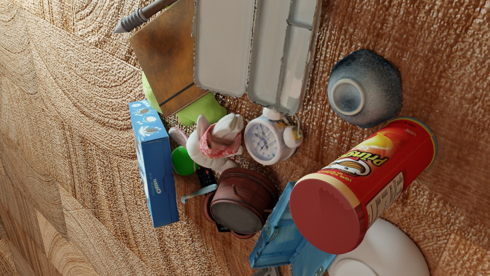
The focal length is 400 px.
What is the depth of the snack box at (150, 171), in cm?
86.2
